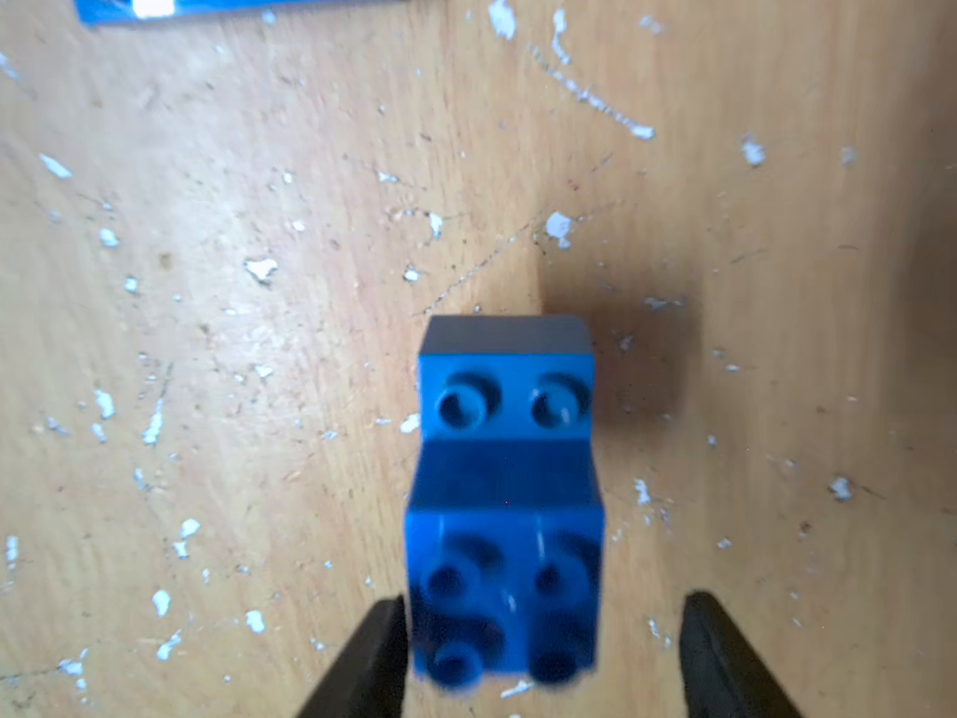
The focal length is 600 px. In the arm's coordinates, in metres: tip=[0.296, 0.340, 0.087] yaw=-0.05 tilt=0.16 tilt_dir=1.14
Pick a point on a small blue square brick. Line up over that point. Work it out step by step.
Small blue square brick: at (506, 593)
Spot straight below the gripper: (532, 630)
Gap right in the picture ≈ -0.004 m
Gap up in the picture ≈ 0.007 m
Picture right, in the arm's axes = (cos(yaw), sin(yaw)) = (cos(-0.05), sin(-0.05)) = (0.999, -0.050)
Picture up, in the arm's axes = (-sin(yaw), cos(yaw)) = (0.050, 0.999)
Move = gap right × picture right + gap up × picture up = -0.004 × (0.999, -0.050) + 0.007 × (0.050, 0.999) = (-0.004, 0.007) m
Goal = tip + move = (0.296, 0.340) + (-0.004, 0.007) = (0.292, 0.347) m
Length of the move = √((-0.004)² + 0.007²) = 0.008 m
Lined up before moving (within 0.02 m)? 0.008 < 0.02, so yes
